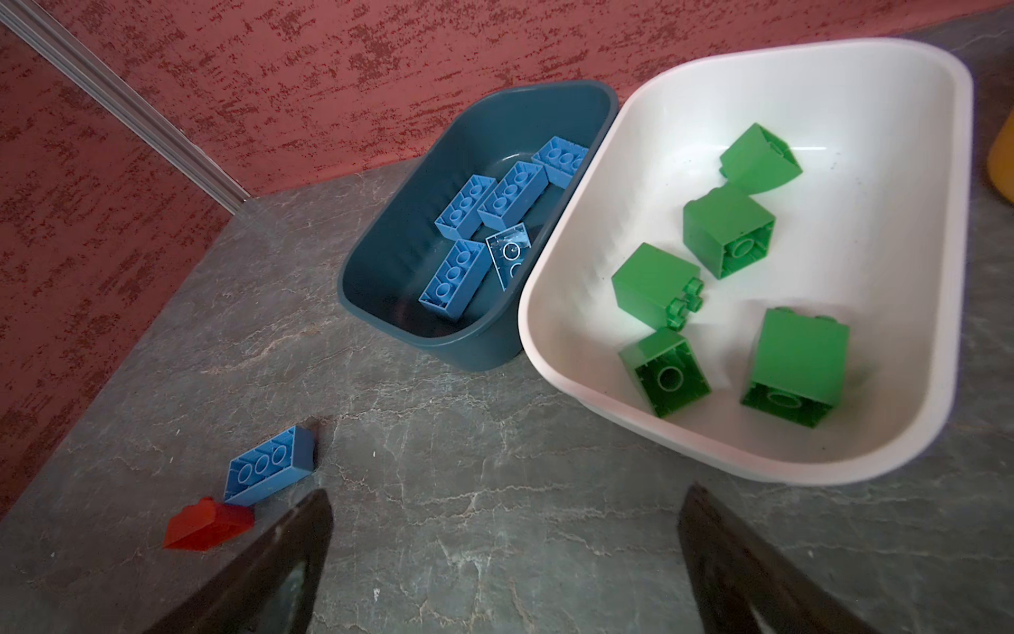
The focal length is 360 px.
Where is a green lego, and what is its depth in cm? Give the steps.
Position in the image: (797, 377)
Edge pixels: (785, 418), (813, 317)
Size in the image = sqrt((813 - 785)^2 + (418 - 317)^2) = 105 px
Actual size ≈ 4.8 cm
Depth = focal length * actual size / size in the image = 360 * 4.8 / 105 = 16.5 cm
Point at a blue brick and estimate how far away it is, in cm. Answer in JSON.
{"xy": [276, 463], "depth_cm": 26.6}
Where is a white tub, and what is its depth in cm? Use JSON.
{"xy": [867, 104], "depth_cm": 21.1}
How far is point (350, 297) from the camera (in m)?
0.274
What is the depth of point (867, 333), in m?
0.174
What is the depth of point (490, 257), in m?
0.302
